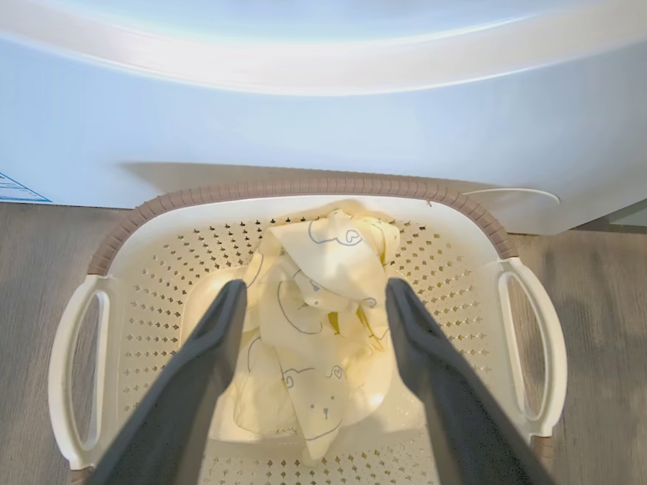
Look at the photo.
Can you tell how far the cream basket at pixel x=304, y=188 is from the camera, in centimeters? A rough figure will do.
26 cm.
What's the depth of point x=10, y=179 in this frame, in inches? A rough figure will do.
12 in.
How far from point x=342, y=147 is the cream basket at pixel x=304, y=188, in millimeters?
49 mm.
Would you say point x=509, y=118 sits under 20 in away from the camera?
Yes.
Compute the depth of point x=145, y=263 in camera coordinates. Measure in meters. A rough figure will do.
0.29 m.
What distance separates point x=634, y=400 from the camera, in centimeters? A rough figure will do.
39 cm.
